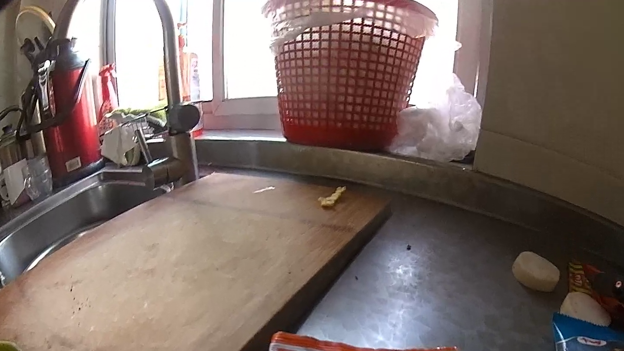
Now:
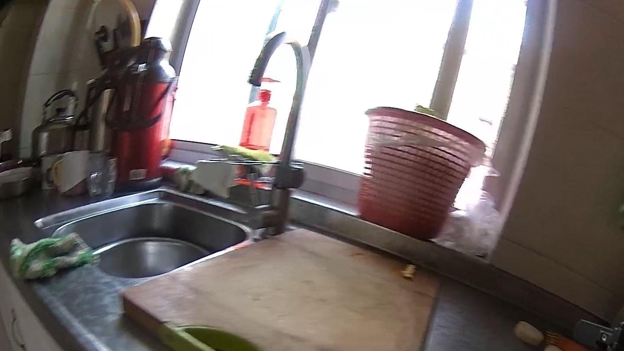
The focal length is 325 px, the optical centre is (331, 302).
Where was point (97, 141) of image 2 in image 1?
[40, 144]
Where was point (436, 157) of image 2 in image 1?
[349, 35]
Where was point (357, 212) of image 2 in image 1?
[284, 136]
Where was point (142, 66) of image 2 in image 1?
[47, 63]
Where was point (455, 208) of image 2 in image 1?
[411, 102]
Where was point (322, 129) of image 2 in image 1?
[252, 57]
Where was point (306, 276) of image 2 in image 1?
[157, 238]
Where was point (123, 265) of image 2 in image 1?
hidden
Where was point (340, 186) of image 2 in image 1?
hidden
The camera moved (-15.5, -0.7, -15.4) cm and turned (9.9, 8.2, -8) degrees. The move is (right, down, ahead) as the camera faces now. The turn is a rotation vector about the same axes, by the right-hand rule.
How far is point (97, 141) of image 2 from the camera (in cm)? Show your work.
In image 1: (40, 144)
Lens distortion: too large to triangulate
Depth by eye ≈ 63.3 cm
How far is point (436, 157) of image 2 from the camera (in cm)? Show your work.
In image 1: (349, 35)
Lens distortion: too large to triangulate
Depth by eye ≈ 47.5 cm
